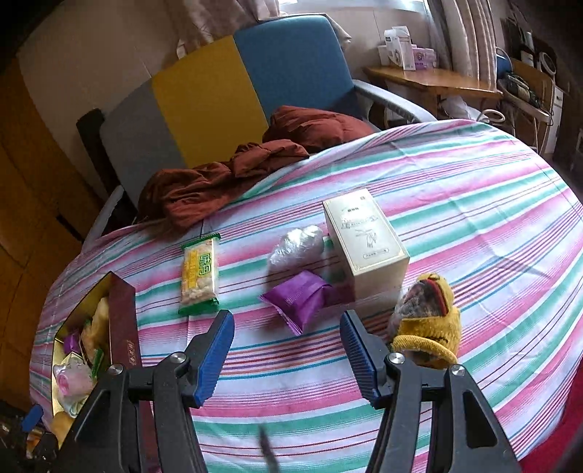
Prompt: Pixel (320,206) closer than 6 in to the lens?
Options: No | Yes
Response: No

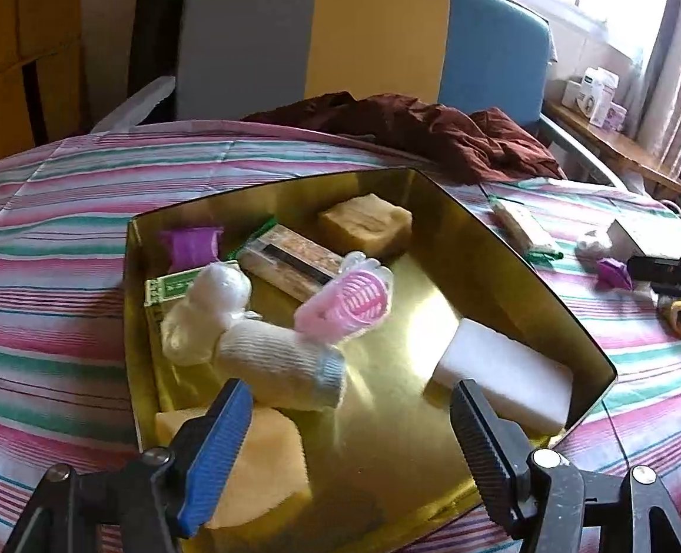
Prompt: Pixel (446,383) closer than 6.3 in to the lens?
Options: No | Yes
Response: No

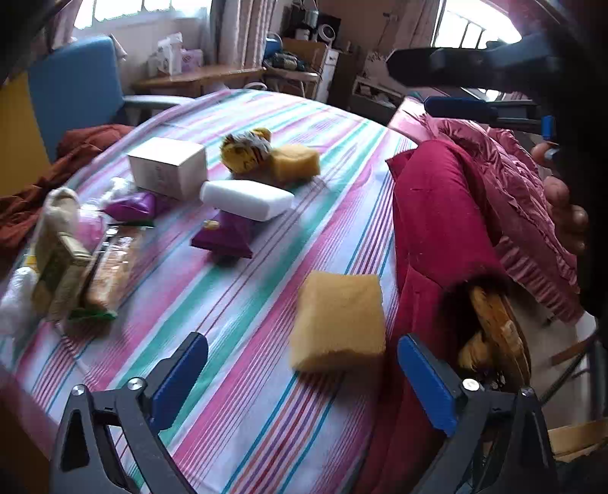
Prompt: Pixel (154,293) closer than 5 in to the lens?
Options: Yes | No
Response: No

